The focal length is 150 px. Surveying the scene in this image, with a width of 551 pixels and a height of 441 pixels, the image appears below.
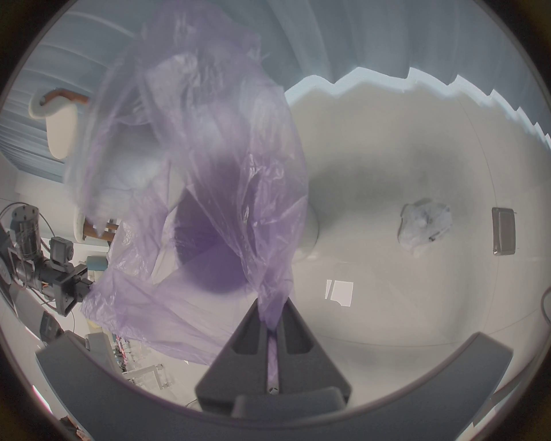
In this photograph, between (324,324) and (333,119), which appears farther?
(333,119)

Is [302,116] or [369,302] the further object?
[302,116]

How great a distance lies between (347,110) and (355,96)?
0.219 feet

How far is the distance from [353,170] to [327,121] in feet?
0.578

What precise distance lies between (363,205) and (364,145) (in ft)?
0.520

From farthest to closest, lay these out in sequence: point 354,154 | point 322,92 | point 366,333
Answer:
point 322,92
point 354,154
point 366,333

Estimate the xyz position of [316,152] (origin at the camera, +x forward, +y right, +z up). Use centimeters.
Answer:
(37.8, 11.4, 18.6)

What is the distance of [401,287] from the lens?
0.241 meters

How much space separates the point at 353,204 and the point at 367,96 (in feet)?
1.137

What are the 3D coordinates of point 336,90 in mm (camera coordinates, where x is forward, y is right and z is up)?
(364, 199, 422)

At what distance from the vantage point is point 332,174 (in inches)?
13.85

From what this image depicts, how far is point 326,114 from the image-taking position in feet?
1.230

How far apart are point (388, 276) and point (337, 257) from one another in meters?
0.124

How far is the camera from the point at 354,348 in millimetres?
259

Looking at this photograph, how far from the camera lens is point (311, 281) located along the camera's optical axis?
0.341 meters

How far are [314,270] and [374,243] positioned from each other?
15.2 centimetres

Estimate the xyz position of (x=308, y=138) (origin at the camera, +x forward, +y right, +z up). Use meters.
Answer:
(0.394, 0.099, 0.239)

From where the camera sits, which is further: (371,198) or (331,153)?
(331,153)

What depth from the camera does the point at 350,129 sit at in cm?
33.7

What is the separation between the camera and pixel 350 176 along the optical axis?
0.329 m

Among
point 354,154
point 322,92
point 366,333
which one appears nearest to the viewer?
point 366,333

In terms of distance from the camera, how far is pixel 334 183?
0.347m

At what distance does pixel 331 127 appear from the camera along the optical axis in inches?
14.35
